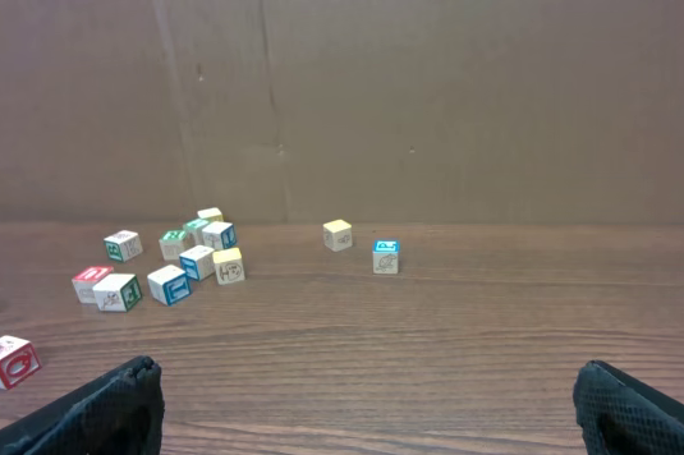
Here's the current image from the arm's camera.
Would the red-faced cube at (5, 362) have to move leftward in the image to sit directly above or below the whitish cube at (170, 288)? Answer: No
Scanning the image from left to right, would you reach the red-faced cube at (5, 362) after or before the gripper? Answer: Before
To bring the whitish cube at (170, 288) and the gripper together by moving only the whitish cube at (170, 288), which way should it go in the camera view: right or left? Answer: Right
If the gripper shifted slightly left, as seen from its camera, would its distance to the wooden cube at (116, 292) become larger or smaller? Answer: Smaller
